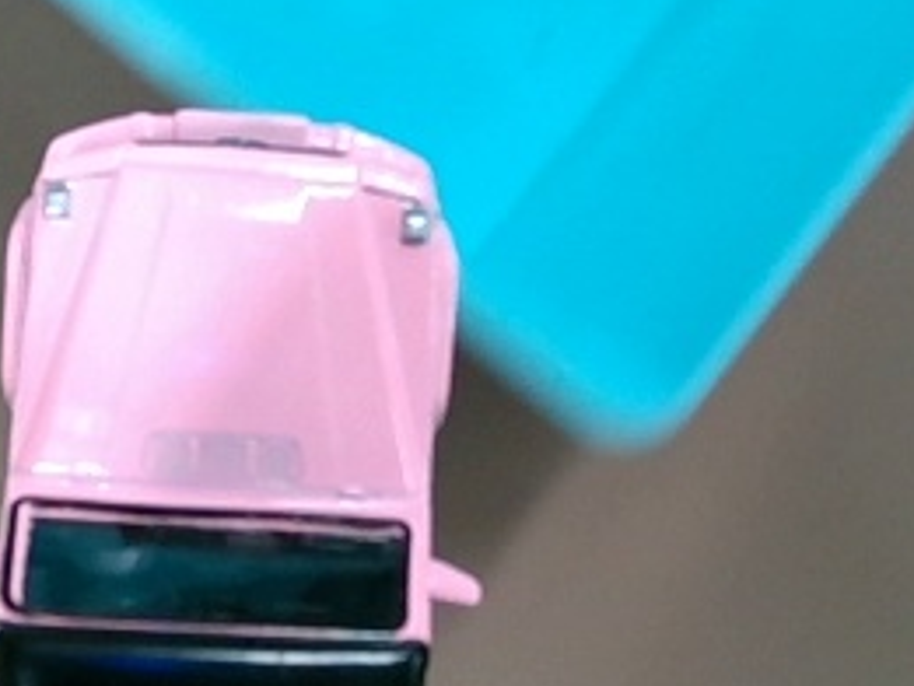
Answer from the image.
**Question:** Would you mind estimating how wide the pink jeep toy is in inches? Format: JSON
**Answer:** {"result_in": 1.9}

